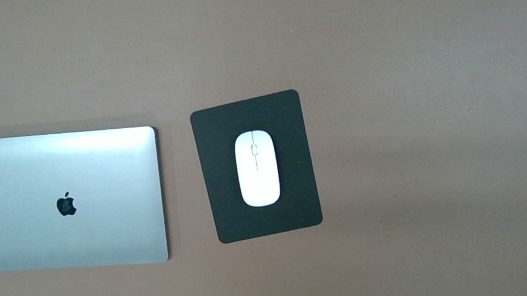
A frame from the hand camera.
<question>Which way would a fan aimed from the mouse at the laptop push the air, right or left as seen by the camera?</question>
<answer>left</answer>
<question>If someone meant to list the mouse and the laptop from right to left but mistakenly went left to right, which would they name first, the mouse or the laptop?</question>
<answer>the laptop</answer>
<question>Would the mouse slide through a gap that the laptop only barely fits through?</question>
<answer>yes</answer>
